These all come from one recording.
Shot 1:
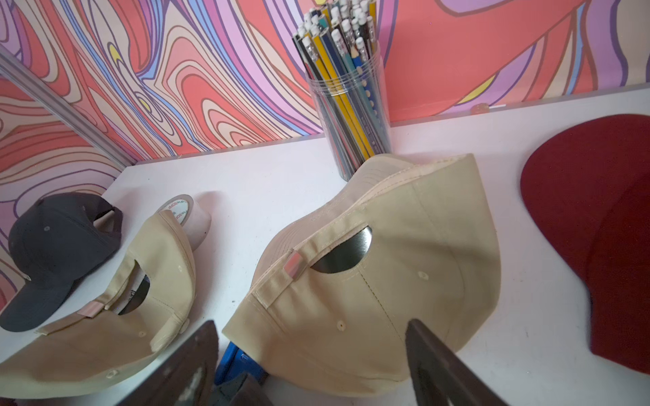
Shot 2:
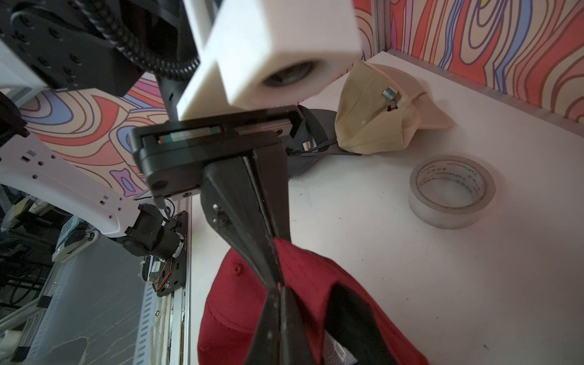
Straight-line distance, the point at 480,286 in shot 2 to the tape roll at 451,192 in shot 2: 133 millimetres.
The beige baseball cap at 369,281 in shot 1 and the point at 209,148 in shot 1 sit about 547 millimetres from each other.
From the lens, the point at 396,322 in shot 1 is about 192 millimetres away.
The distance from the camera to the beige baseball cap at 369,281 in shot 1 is 230 millimetres.
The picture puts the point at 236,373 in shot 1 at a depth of 223 millimetres.
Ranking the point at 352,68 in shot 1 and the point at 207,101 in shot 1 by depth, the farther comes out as the point at 207,101 in shot 1.
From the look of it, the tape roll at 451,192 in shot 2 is 335 millimetres from the camera.
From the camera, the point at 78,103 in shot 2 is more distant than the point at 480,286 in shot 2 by 264 millimetres.
